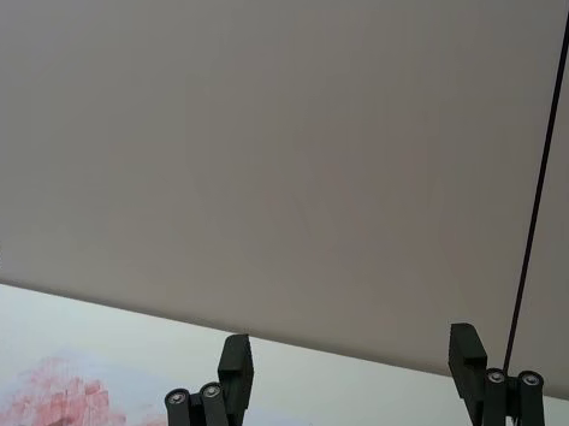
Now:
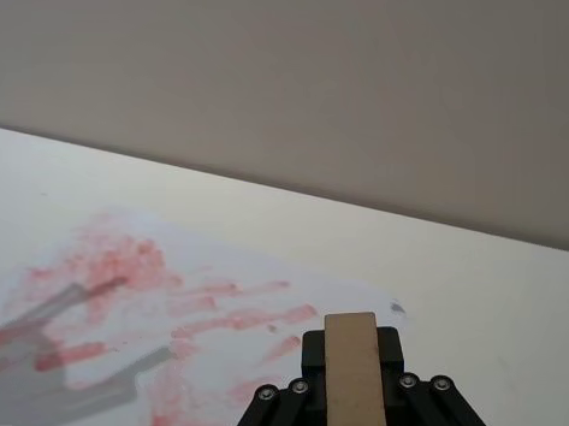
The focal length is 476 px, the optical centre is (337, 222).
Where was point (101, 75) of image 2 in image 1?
[61, 230]
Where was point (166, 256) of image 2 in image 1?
[111, 396]
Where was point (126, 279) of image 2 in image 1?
[73, 420]
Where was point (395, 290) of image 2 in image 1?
[312, 419]
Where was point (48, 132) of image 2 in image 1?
[0, 277]
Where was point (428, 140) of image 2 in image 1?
[339, 289]
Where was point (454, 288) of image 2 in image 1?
[362, 414]
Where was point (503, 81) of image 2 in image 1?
[390, 246]
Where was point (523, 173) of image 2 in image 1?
[414, 315]
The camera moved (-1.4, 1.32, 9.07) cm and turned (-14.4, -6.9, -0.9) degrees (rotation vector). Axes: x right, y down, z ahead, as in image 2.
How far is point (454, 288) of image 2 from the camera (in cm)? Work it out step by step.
Match in image 1: (362, 414)
Lens distortion: small
Corrected for the turn = (362, 414) rotated by (14.4, 6.9, 0.9) degrees = (415, 287)
Parallax in x = 415 − 454 = -39 px
Pixels from centre = 415 − 337 = 78 px
Depth = (focal length × move right − pixels from centre × move ahead) / parallax = (476 × (-1.4) − 78 × 9.07) / (-39) = (-666.4 − 707.46) / (-39) = -1373.86 / (-39) = 35.2 cm
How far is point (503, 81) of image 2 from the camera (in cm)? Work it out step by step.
Match in image 1: (390, 246)
Lens distortion: small
Corrected for the turn = (390, 246) rotated by (14.4, 6.9, 0.9) degrees = (452, 125)
Parallax in x = 452 − 503 = -51 px
Pixels from centre = 452 − 337 = 115 px
Depth = (focal length × move right − pixels from centre × move ahead) / parallax = (476 × (-1.4) − 115 × 9.07) / (-51) = (-666.4 − 1043.05) / (-51) = -1709.45 / (-51) = 33.5 cm
